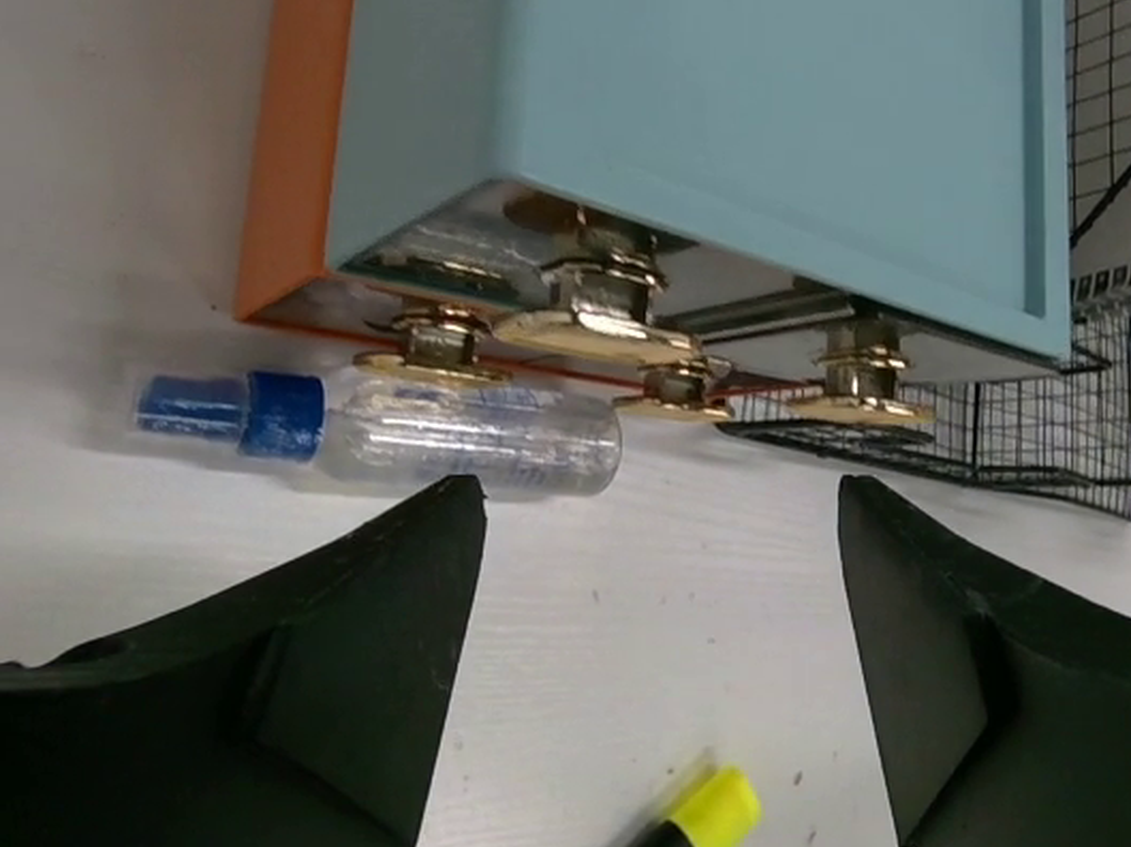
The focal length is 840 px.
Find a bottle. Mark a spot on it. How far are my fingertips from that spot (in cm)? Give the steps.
Where the fingertips would meet: at (652, 492), depth ≈ 14.9 cm
Bottle: at (360, 426), depth ≈ 22.0 cm
Ahead = object depth − fingertip depth = 22.0 − 14.9 = 7.1 cm
Right of the fingertips ≈ -8.0 cm
Down from the fingertips ≈ -1.0 cm
Total distance = √(ahead² + right² + down²) = √(7.1² + (-8.0)² + (-1.0)²) = 10.7 cm
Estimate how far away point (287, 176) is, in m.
0.191
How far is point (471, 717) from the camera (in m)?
0.256
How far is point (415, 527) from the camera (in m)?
0.116
